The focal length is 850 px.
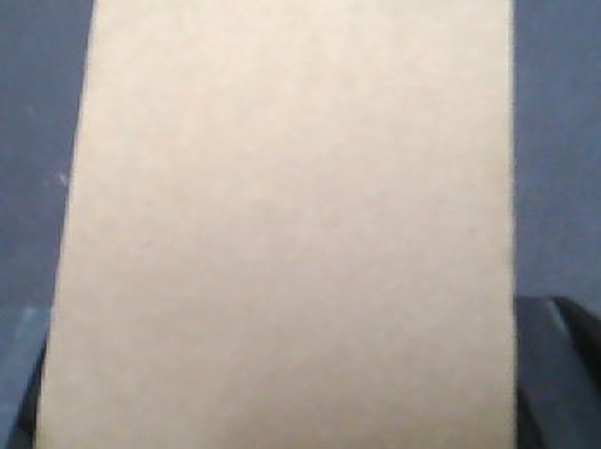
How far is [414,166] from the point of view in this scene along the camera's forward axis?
89 millimetres

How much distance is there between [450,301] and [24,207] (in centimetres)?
36.3

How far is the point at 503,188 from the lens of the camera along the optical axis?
0.293ft

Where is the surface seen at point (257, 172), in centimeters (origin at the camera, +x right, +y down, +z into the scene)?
(-0.4, -0.5, 8.9)

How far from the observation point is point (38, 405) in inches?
3.47

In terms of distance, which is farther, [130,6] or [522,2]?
[522,2]

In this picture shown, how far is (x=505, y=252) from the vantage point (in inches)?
3.48

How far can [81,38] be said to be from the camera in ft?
1.565

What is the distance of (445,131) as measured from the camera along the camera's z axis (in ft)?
0.295

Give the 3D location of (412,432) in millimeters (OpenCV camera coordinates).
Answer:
(11, 20, 86)

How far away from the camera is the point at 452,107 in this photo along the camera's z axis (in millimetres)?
90

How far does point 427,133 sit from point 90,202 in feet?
0.118

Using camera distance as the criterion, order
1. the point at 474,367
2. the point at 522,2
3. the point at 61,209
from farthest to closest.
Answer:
the point at 522,2, the point at 61,209, the point at 474,367

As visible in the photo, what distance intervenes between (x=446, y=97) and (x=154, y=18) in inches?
1.29

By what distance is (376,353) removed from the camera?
0.087 meters

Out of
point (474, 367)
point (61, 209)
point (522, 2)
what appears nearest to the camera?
point (474, 367)

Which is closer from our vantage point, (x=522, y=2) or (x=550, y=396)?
(x=550, y=396)

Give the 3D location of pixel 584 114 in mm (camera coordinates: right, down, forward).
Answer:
(150, -59, 457)

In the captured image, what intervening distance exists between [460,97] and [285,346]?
3.2cm

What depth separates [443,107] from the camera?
0.090 meters

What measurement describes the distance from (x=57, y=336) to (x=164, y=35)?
0.033 meters

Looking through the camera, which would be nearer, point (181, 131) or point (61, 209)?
point (181, 131)
